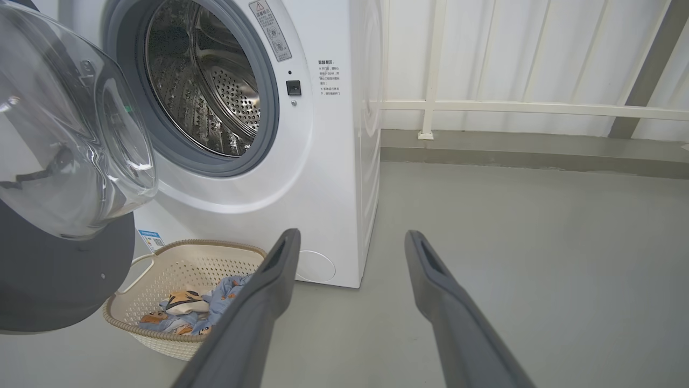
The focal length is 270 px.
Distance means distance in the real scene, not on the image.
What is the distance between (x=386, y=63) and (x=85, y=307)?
1.157 m

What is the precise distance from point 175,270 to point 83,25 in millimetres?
495

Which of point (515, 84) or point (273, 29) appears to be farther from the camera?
point (515, 84)

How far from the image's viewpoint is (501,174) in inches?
40.81

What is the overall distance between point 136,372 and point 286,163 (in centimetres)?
49.1

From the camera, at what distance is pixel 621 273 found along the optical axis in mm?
602

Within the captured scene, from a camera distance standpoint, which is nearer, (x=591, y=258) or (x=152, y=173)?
(x=152, y=173)

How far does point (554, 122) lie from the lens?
3.703 feet

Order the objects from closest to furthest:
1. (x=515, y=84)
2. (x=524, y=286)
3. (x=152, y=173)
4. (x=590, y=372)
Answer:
1. (x=152, y=173)
2. (x=590, y=372)
3. (x=524, y=286)
4. (x=515, y=84)

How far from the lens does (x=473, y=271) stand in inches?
25.41

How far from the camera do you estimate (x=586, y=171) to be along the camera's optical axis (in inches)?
39.35

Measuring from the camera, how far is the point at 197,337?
0.397 m

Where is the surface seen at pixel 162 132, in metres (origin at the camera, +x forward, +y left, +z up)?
(0.516, 0.354, 0.119)

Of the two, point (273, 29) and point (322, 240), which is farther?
point (322, 240)

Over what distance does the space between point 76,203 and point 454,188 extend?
0.988m

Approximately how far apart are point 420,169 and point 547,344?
741 millimetres

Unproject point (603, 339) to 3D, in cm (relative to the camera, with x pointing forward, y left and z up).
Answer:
(48.0, -50.2, -28.3)

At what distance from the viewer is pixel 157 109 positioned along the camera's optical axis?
517mm

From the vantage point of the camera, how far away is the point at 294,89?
0.396 metres

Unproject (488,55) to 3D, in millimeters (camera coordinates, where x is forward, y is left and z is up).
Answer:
(985, -551, 517)

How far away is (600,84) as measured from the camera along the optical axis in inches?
38.09

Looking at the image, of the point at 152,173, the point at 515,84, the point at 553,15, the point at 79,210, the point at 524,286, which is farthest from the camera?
the point at 515,84

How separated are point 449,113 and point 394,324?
1016mm
